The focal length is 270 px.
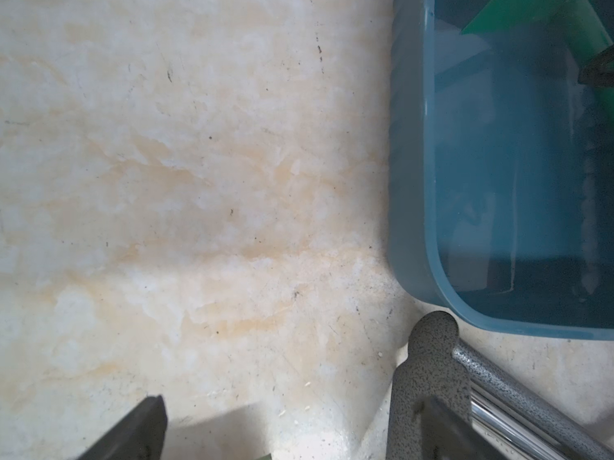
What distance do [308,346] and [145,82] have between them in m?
0.217

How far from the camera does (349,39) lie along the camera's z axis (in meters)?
0.252

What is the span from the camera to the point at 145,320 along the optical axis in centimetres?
17.3

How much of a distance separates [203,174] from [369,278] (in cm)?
14.9

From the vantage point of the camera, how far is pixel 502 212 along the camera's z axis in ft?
0.887

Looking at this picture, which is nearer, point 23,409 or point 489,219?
point 23,409

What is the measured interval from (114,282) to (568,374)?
0.398 m

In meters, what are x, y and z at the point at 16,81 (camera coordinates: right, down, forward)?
(-0.191, -0.091, 0.171)

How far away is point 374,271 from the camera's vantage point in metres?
0.228

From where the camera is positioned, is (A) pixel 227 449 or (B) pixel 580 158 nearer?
(A) pixel 227 449

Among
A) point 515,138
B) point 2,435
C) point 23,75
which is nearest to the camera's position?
point 2,435

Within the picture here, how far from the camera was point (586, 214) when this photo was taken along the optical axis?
0.286 m

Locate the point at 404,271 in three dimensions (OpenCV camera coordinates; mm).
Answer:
(66, 28, 196)

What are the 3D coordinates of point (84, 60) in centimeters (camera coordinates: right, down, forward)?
(-15.5, -11.0, 18.6)

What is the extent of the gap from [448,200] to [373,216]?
7.3cm

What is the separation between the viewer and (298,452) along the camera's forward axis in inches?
7.46

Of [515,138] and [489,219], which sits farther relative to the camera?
[515,138]

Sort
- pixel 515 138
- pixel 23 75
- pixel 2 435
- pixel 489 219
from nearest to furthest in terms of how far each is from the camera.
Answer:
pixel 2 435, pixel 23 75, pixel 489 219, pixel 515 138

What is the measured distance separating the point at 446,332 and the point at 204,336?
0.171m

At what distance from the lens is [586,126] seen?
0.300 metres

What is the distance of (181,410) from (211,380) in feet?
0.084

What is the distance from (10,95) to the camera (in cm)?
16.9

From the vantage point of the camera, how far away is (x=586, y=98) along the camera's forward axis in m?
0.306
